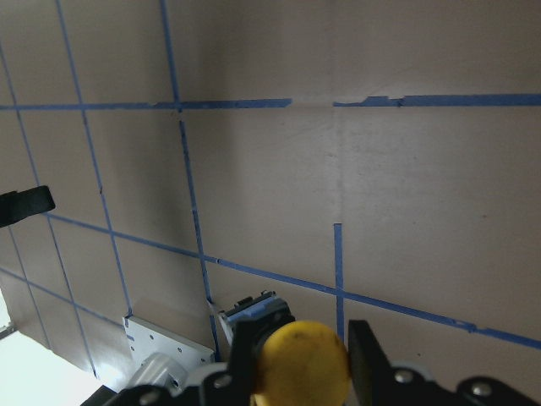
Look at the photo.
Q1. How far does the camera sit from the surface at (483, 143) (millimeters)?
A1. 353

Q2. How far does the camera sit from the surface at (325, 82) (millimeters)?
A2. 416

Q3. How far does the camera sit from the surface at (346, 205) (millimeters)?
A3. 453

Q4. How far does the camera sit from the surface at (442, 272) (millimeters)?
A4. 416

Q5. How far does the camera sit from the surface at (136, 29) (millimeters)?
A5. 544

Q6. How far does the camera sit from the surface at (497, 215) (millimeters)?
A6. 367

